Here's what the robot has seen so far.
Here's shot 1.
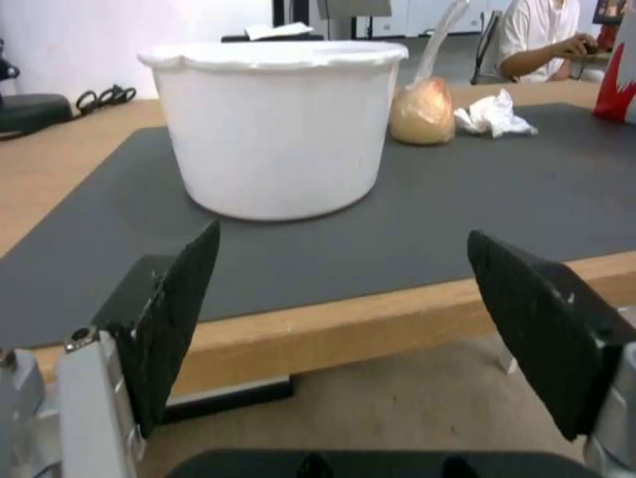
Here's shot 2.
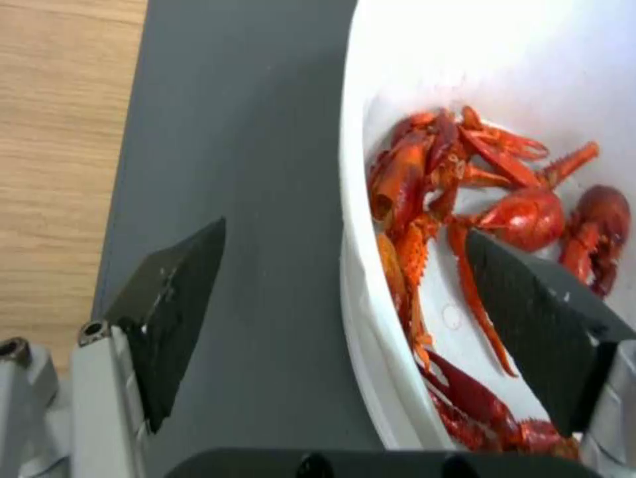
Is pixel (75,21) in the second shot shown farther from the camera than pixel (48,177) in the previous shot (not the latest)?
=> nope
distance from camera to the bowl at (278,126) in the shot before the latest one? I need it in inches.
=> 8.3 inches
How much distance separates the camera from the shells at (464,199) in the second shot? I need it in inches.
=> 7.4 inches
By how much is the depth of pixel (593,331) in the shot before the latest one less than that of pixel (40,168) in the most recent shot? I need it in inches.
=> 3.5 inches
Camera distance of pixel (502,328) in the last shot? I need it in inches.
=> 4.2 inches
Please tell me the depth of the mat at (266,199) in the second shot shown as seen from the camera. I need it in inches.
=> 7.0 inches
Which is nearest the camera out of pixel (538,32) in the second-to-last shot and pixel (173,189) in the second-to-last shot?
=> pixel (173,189) in the second-to-last shot
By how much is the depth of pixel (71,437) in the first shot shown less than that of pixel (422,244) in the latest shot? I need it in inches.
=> 4.2 inches
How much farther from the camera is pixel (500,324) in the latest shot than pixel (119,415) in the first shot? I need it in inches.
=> 1.5 inches
